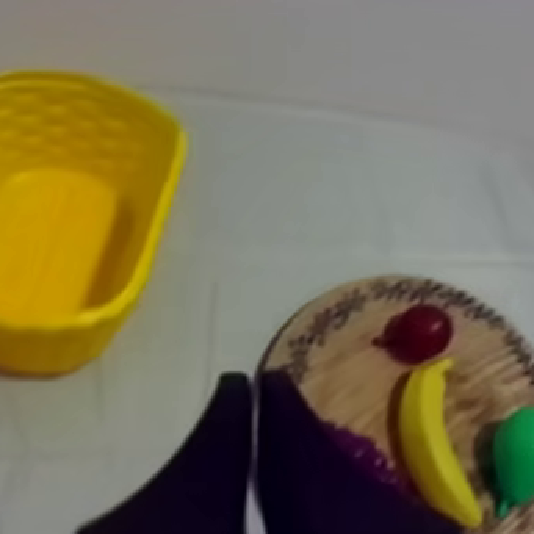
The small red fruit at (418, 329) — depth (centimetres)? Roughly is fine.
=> I'd estimate 52 centimetres.
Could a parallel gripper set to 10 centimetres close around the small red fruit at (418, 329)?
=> yes
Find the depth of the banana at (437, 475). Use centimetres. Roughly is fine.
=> Approximately 45 centimetres.
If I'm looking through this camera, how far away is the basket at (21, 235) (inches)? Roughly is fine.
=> I'd estimate 20 inches.
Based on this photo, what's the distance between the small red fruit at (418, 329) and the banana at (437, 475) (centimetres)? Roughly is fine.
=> About 13 centimetres.
